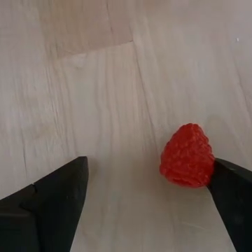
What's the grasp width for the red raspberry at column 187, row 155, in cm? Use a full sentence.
Width-wise, the red raspberry at column 187, row 155 comes in at 2.1 centimeters.
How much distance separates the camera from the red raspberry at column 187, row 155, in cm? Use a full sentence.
The distance from the camera to the red raspberry at column 187, row 155 is 9.1 centimeters.
